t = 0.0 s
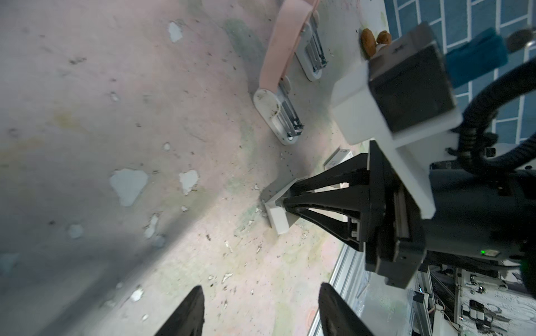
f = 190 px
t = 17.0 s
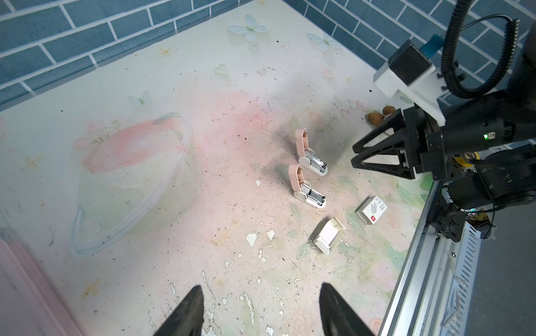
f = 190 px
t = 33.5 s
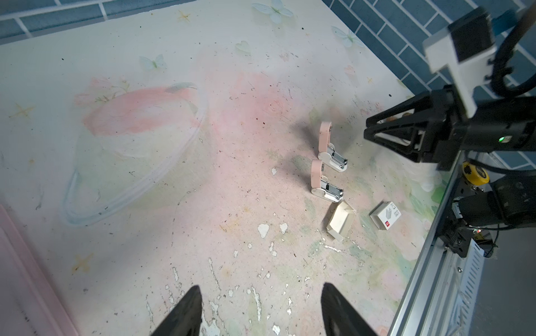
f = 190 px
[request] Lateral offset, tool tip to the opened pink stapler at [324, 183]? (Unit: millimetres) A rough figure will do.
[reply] right: 116mm
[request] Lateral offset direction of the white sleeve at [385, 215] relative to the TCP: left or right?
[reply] right
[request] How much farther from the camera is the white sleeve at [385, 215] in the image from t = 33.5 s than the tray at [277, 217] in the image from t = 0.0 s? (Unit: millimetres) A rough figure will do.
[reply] 178mm
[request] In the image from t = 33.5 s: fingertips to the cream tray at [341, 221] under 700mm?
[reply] yep
